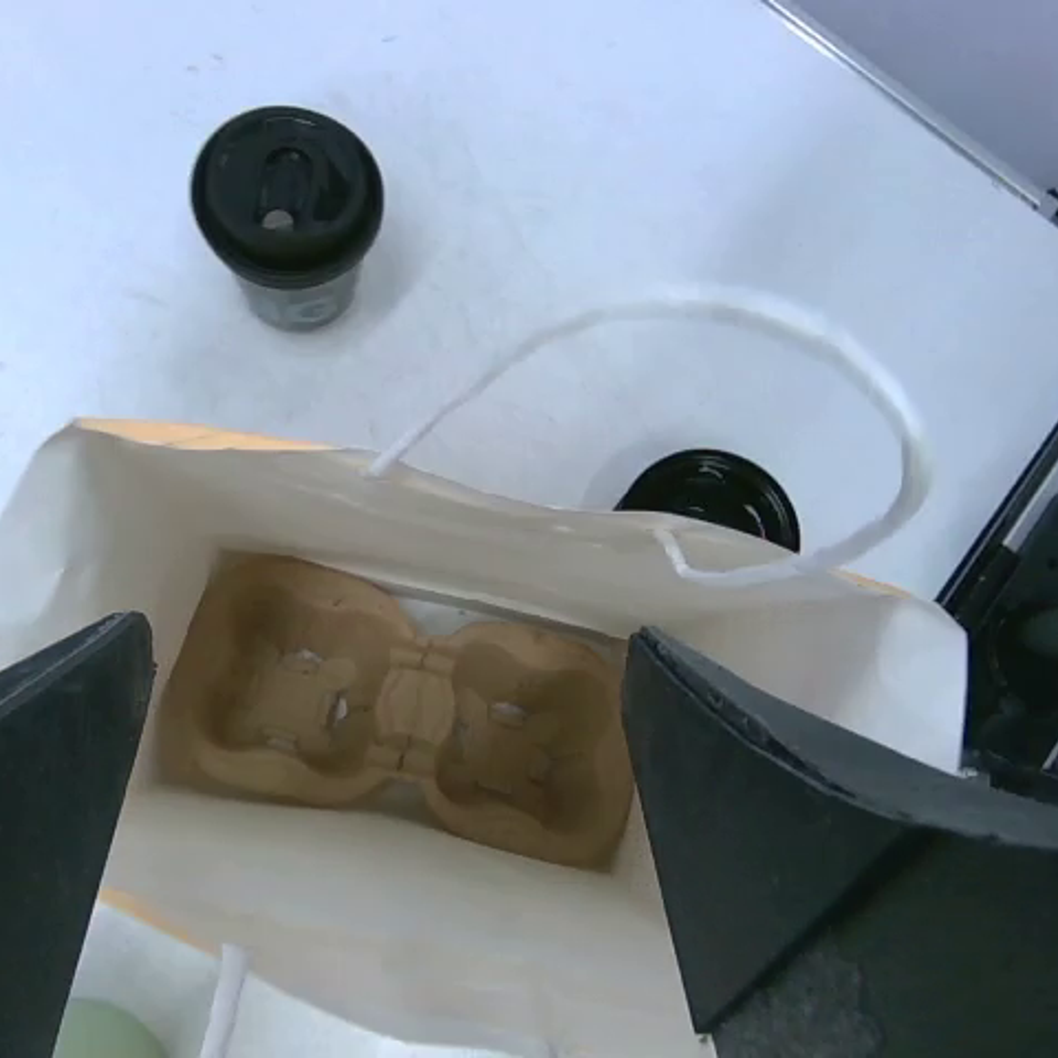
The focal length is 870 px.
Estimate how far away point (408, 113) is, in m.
0.517
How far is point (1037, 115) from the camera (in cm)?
53.0
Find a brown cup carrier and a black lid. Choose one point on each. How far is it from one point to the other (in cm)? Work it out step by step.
Brown cup carrier: pixel (311, 695), depth: about 42.2 cm
Black lid: pixel (287, 186), depth: about 39.1 cm
Difference in the image plane: about 23.6 cm
Depth difference = 42.2 - 39.1 = 3.1 cm
Distance = sqrt(difference in the image plane^2 + depth difference^2) = sqrt(23.6^2 + 3.1^2) = 23.8 cm
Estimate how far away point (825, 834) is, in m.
0.075
